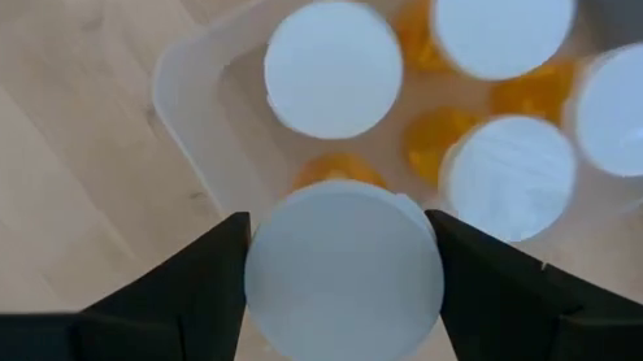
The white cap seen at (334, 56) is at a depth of 0.134 m.
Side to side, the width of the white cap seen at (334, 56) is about 0.044 m.
